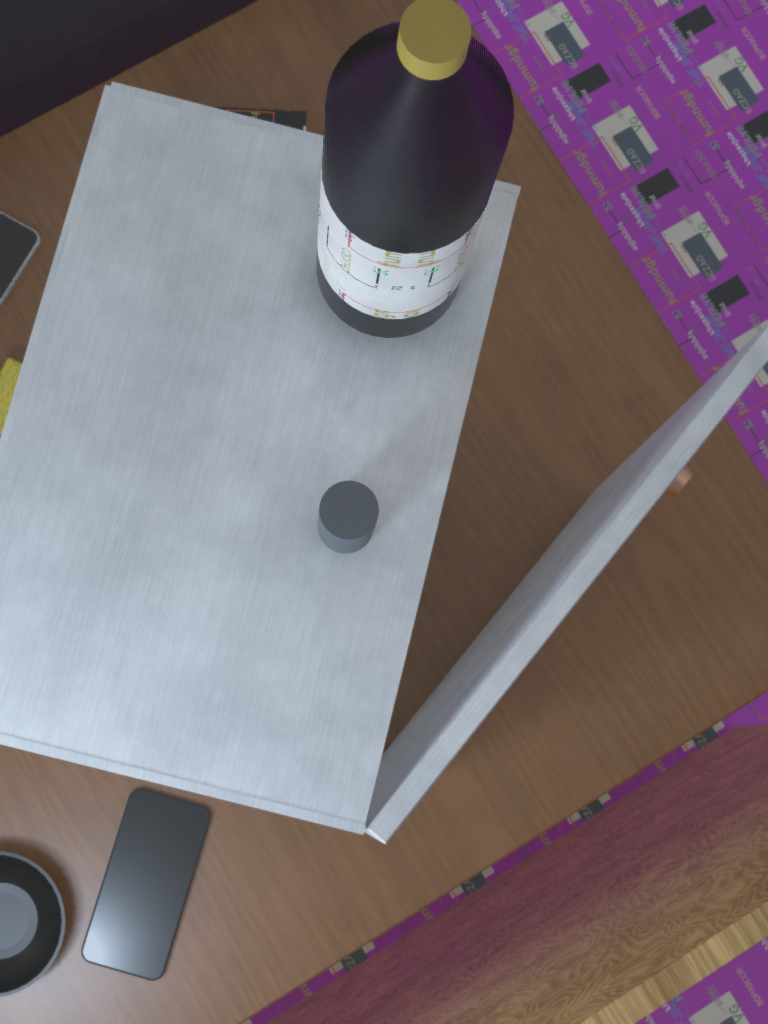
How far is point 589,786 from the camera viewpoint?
59.23 inches

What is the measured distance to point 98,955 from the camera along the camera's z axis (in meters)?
1.445

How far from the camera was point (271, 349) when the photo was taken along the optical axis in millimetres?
961

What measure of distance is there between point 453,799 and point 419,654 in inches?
5.44

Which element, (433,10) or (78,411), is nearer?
(433,10)

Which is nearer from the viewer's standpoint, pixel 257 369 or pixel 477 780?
pixel 257 369

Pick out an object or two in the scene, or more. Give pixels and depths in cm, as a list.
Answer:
- bottle (408, 168): 72.4 cm
- cylinder (347, 516): 89.1 cm

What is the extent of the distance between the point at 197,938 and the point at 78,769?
188 millimetres

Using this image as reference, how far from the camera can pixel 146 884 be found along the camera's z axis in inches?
57.39

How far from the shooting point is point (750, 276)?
2.297 m

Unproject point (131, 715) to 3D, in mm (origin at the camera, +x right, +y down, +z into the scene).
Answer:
(-145, 116, 919)

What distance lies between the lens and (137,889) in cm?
145.6

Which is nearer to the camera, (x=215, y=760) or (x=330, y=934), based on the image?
(x=215, y=760)

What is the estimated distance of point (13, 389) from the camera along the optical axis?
150.7cm

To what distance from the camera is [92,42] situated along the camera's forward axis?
1.699m

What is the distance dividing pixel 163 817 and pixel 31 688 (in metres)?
0.578

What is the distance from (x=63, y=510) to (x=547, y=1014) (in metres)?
0.556

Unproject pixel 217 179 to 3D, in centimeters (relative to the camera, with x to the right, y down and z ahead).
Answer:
(-10.1, -20.2, 97.7)
